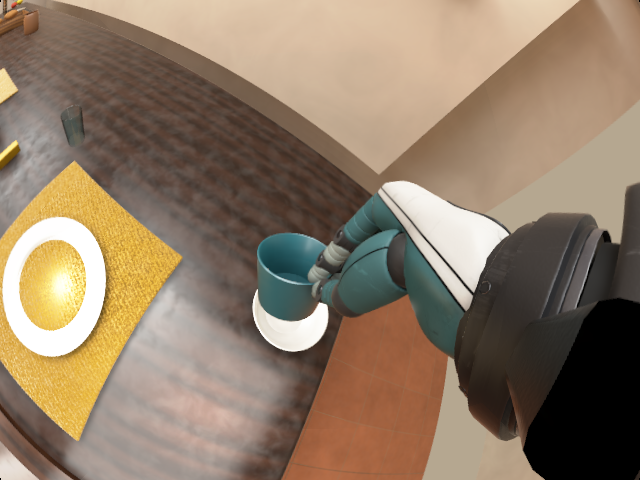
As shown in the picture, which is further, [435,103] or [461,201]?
[461,201]

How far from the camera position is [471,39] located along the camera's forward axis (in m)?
0.476

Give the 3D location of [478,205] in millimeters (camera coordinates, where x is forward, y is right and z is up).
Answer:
(1316, 1028, 224)

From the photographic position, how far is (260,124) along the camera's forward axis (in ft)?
2.636

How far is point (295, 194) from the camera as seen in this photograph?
28.99 inches

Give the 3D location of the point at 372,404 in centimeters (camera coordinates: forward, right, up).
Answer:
(149.4, 39.7, -124.4)

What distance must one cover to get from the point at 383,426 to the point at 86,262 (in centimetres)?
204.5

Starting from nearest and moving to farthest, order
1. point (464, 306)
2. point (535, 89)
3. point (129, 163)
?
1. point (464, 306)
2. point (129, 163)
3. point (535, 89)

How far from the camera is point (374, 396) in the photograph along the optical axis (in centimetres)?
153.6

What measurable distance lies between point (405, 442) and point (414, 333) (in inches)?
41.12

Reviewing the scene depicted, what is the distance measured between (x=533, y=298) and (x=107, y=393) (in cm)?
57.4

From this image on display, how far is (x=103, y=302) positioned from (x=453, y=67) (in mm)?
1155

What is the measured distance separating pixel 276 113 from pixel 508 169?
145.8cm

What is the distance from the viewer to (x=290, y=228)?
0.669 metres

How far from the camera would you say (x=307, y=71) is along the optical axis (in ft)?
2.509

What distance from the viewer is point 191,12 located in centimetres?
61.7

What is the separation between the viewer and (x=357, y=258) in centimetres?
10.0

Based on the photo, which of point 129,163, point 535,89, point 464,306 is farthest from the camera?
point 535,89

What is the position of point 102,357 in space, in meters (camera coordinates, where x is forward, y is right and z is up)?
(0.281, -0.410, -0.222)

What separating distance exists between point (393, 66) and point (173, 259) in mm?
885

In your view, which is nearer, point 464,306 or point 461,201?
point 464,306

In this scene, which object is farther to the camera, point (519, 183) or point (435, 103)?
point (519, 183)

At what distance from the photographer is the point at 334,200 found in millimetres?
820
